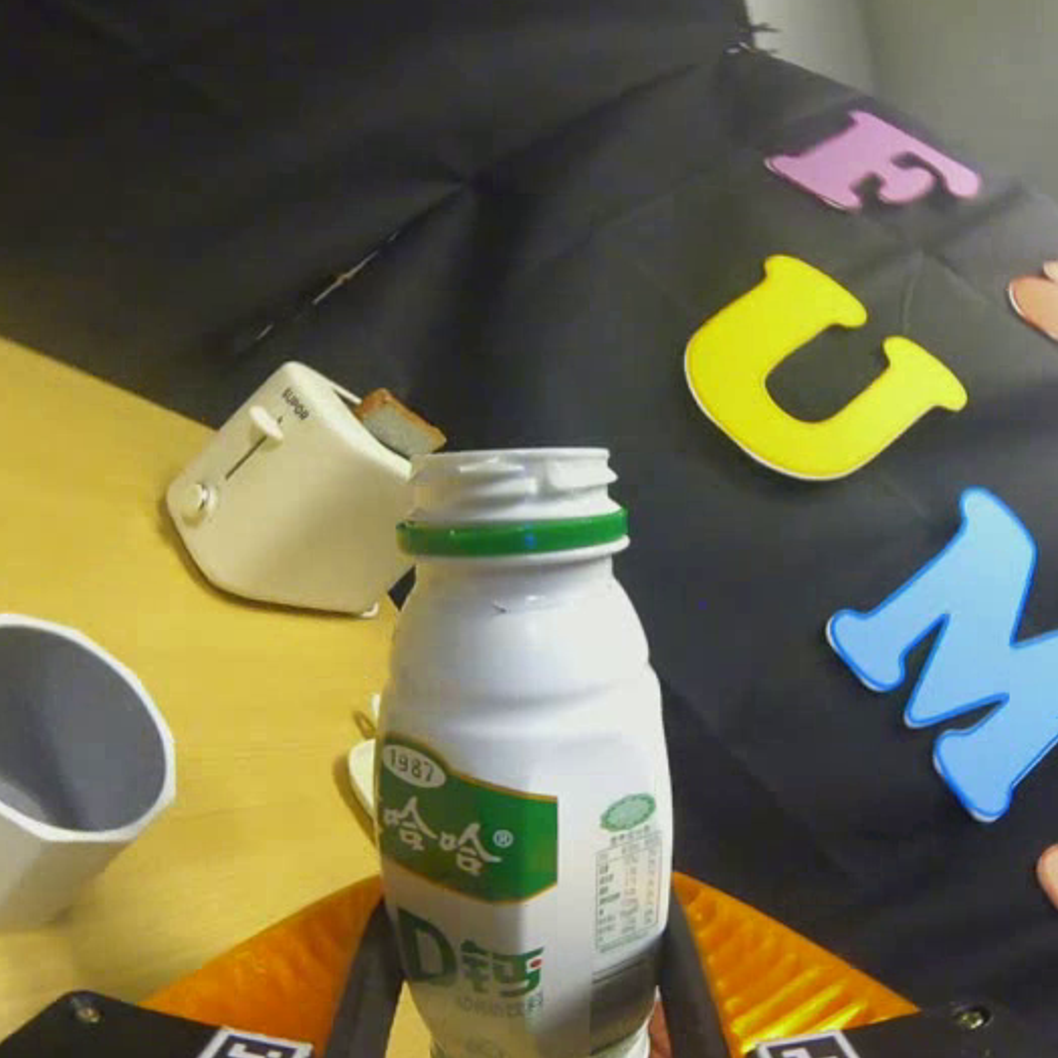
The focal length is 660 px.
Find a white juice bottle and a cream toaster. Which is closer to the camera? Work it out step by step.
White juice bottle: pixel (525, 760), depth ≈ 9.9 cm
Cream toaster: pixel (287, 487), depth ≈ 47.9 cm
Compare the depths: 9.9 < 47.9
Answer: white juice bottle
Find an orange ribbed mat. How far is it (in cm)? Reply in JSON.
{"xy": [788, 978], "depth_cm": 9.6}
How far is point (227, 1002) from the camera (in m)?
0.085
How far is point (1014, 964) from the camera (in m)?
0.589
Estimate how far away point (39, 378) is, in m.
0.583
